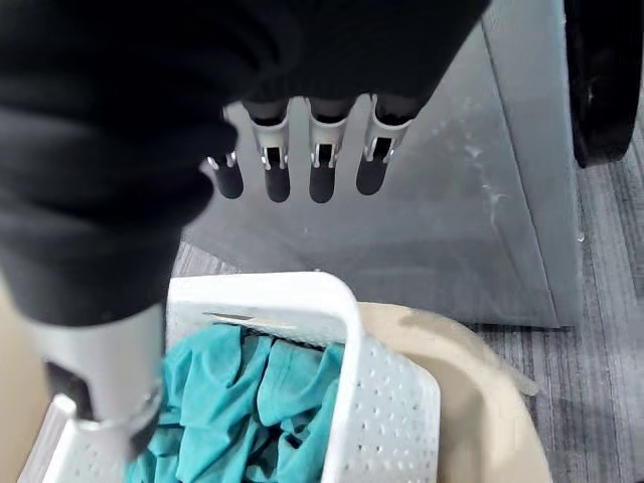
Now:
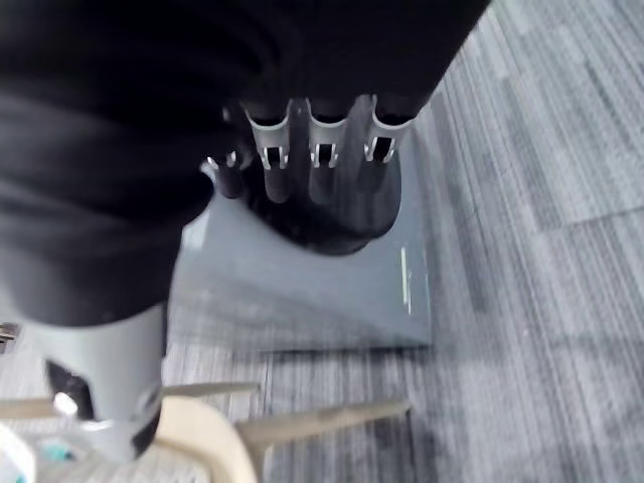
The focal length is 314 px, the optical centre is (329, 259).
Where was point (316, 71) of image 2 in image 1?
on the gripper
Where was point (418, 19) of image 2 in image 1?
on the gripper
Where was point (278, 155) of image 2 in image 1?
on the gripper
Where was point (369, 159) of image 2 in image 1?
on the gripper
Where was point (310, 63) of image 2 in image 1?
on the gripper
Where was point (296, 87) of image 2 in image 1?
on the gripper
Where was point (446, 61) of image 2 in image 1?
on the gripper
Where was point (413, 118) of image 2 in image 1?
on the gripper
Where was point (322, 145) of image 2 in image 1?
on the gripper
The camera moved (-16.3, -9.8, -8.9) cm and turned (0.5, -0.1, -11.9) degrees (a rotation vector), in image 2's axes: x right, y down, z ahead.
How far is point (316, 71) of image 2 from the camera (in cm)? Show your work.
Same point in image 1: it moves with the camera, so can't triangulate
Depth by eye ~ 6.8 cm
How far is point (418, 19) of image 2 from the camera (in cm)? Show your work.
Same point in image 1: it moves with the camera, so can't triangulate
Depth by eye ~ 5.1 cm
